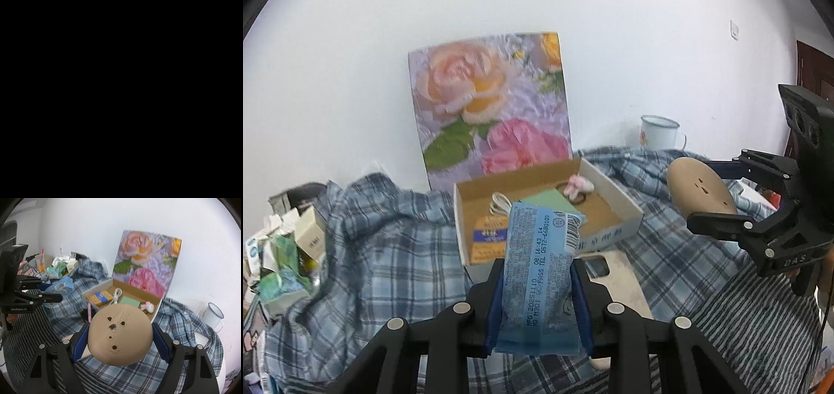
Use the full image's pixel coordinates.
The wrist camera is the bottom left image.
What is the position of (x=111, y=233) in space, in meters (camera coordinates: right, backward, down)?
(-0.052, -0.455, -0.387)

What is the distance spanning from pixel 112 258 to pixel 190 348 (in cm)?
56.9

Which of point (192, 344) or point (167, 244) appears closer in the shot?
point (192, 344)

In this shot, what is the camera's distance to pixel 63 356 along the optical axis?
0.173 feet

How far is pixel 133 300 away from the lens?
357 mm

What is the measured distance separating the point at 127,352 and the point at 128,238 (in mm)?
478

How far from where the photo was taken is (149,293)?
0.355 metres

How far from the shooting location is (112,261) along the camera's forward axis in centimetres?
54.0

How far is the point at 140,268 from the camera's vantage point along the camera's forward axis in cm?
40.6

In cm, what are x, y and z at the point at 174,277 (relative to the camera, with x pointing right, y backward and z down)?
(26.0, -38.0, -10.1)

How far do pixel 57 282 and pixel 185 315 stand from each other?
0.379 m

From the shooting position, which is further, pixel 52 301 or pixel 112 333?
pixel 52 301

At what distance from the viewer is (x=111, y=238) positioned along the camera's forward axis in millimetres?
470

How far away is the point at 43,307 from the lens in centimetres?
23.1

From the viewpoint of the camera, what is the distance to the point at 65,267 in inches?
18.76

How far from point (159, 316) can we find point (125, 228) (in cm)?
47.2
